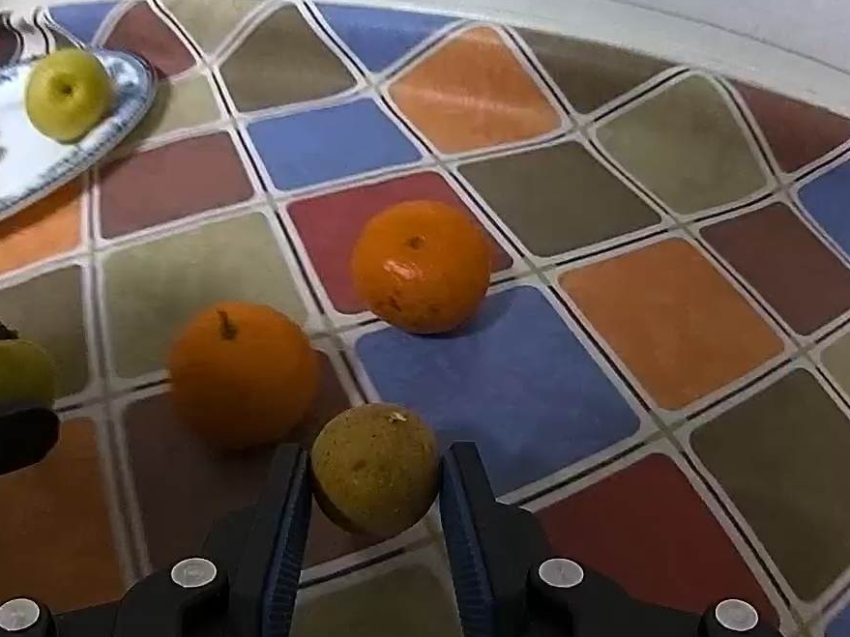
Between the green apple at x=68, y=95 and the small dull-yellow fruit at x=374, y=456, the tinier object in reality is the small dull-yellow fruit.
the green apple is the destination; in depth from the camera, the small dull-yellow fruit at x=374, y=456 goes farther
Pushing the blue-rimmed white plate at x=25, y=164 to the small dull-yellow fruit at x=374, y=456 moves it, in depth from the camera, closer
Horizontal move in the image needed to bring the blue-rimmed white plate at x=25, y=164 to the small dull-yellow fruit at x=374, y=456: right.
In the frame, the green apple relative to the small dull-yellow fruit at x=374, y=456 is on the left.
